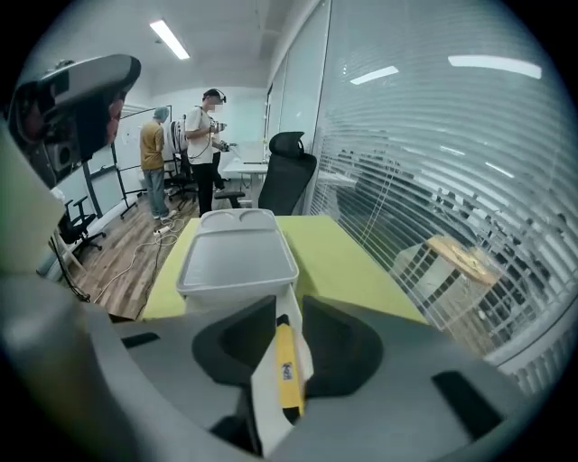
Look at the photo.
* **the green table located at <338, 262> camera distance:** 14.2 in.
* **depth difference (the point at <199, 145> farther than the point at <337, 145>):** 25.6 in.
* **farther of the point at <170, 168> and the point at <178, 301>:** The point at <170, 168>.
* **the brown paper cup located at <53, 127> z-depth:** Not found.
